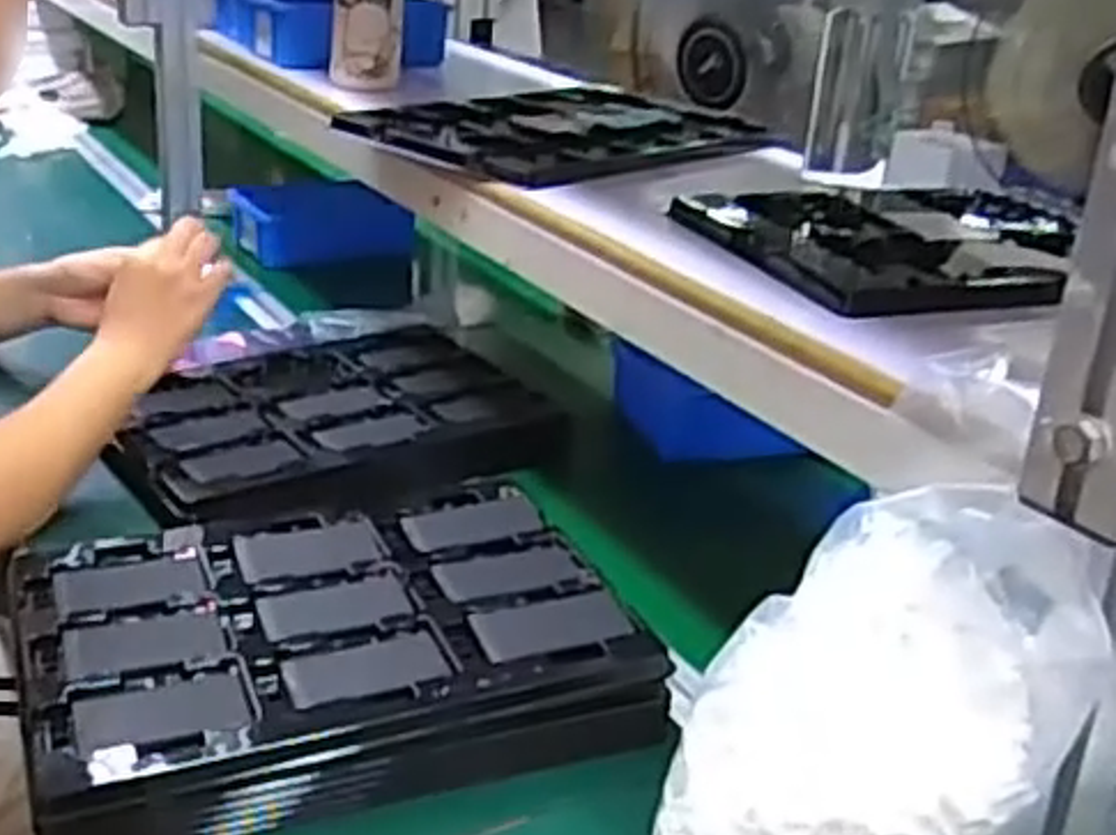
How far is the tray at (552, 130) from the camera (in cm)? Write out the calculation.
Opposite edges: (333, 117), (774, 141)
Physical span ≈ 36.2 cm
Span in the image = √((774 − 333)² + (141 − 117)²) = 442 px
Focal length ≈ 1300 px
Distance = focal length × physical span ÷ span in the image = 1300 × 36.2 ÷ 442 = 106.5 cm
